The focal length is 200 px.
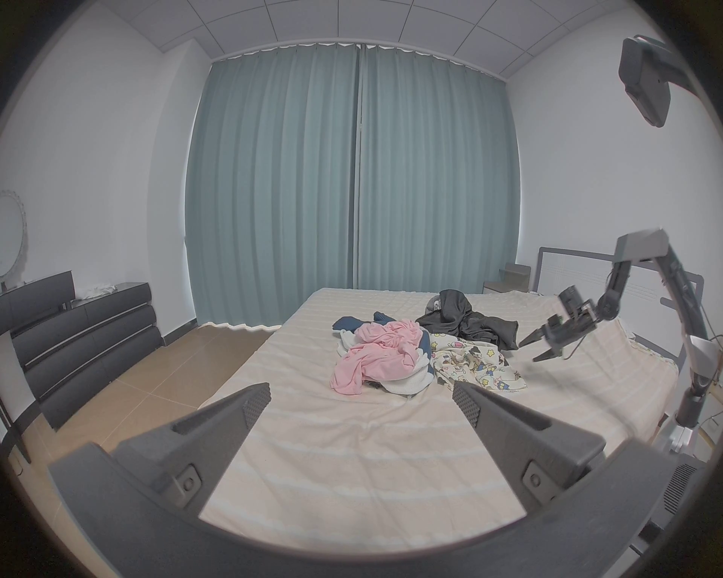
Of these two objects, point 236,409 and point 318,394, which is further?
point 318,394

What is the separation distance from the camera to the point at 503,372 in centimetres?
49.2

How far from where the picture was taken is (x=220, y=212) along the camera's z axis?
56.41 inches

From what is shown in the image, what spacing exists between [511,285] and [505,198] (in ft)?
2.967

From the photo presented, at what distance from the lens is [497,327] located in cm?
58.7

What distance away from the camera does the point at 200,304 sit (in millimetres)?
1611

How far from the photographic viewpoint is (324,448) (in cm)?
29.5

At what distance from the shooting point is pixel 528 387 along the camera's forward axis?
0.417 meters

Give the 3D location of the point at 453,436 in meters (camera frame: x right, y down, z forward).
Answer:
(0.189, 0.302, 0.314)

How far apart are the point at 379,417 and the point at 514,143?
8.792 ft

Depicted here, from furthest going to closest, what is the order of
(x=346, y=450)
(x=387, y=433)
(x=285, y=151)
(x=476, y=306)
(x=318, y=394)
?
(x=285, y=151), (x=476, y=306), (x=318, y=394), (x=387, y=433), (x=346, y=450)

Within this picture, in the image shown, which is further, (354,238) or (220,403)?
(354,238)

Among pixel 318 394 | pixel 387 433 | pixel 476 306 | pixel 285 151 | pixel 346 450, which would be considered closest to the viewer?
pixel 346 450

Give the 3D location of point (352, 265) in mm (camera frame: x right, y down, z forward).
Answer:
(-70, -197, 1631)

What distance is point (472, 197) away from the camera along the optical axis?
1.574 m

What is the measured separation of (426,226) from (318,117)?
1.352 metres

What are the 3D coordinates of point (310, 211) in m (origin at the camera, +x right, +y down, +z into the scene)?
(-0.415, -0.635, 1.511)

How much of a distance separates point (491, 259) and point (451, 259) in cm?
51.9

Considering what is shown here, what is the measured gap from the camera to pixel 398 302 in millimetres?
1217

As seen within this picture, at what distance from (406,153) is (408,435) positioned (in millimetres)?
1868

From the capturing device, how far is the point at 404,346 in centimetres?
45.2

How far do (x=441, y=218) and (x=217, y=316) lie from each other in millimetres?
2329

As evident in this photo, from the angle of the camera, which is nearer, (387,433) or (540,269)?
(387,433)
